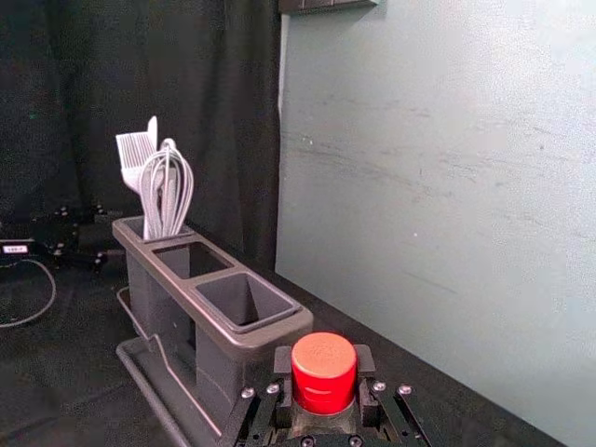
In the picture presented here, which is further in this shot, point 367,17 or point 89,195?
point 89,195

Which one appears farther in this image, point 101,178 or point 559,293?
point 101,178

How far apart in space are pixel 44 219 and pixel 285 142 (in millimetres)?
655

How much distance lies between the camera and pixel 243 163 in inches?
39.39

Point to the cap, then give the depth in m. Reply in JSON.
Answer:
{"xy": [325, 366], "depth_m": 0.137}

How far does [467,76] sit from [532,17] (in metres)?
0.116

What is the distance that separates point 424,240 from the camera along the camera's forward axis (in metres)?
0.756

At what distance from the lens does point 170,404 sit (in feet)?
1.116

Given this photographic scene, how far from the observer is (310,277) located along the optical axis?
102.8 cm

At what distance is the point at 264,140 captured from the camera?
0.975 meters

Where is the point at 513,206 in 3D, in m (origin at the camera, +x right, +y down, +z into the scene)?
(0.370, -0.031, 0.623)

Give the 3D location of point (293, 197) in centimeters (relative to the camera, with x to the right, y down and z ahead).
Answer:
(-0.9, -7.3, 101.6)

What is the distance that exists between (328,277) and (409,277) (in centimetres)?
24.2

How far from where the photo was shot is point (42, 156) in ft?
2.462

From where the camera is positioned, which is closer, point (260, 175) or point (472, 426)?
point (472, 426)

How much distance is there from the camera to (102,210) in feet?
1.605

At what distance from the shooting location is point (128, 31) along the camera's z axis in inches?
30.24

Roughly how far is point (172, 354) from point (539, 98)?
25.19 inches
